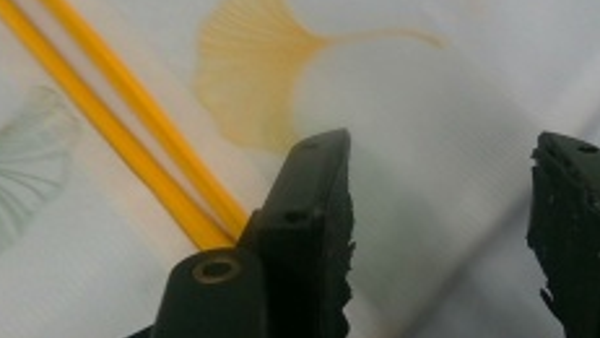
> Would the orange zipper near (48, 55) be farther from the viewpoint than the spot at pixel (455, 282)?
Yes.
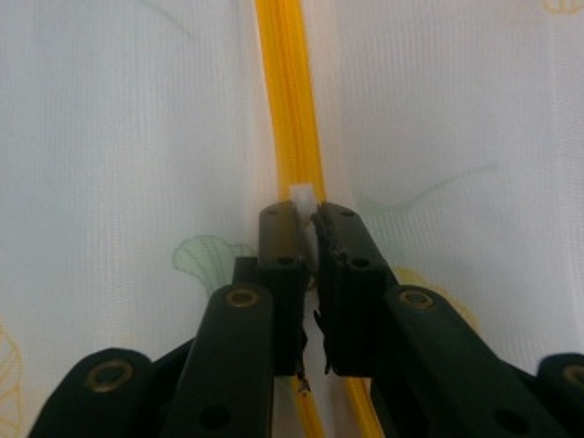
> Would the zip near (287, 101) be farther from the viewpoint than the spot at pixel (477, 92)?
No.
